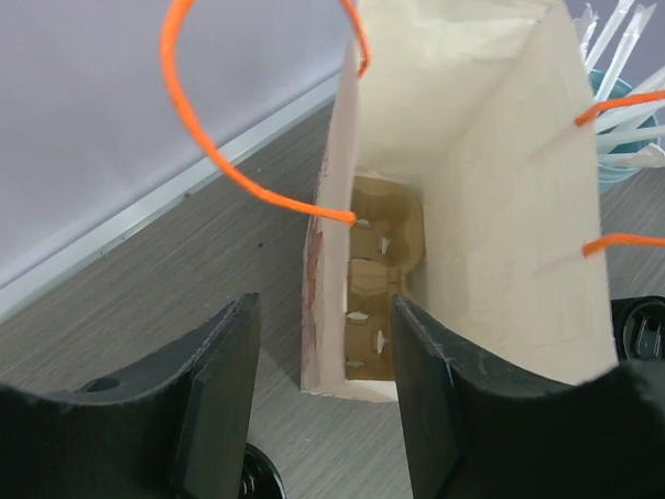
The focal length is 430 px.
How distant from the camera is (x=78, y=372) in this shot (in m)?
0.390

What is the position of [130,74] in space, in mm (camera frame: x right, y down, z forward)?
(-158, -137, 336)

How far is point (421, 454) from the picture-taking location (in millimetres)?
102

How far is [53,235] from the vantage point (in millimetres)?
423

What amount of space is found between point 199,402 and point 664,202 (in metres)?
0.650

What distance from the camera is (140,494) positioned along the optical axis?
0.062 metres

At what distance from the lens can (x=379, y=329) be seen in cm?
43.2

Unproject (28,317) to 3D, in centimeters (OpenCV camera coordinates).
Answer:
(-28.4, 6.4, 39.9)

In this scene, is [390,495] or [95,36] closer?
[95,36]

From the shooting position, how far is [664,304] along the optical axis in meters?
0.401

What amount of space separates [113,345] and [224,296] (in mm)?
109

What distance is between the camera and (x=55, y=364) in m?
0.389

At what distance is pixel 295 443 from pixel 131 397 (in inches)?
14.51

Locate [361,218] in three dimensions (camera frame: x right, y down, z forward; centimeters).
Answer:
(3.1, -3.2, 45.6)

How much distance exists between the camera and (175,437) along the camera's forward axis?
6.9 cm

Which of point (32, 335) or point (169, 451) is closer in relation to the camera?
point (169, 451)

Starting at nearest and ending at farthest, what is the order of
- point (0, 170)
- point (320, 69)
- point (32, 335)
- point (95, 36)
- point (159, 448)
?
point (159, 448), point (95, 36), point (0, 170), point (32, 335), point (320, 69)

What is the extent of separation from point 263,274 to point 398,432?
0.201 meters

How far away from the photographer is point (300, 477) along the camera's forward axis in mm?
385

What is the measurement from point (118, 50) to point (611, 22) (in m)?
0.385

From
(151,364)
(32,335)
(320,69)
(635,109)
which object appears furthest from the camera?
(320,69)

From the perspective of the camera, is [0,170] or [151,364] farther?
[0,170]

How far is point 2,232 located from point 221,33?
256 millimetres
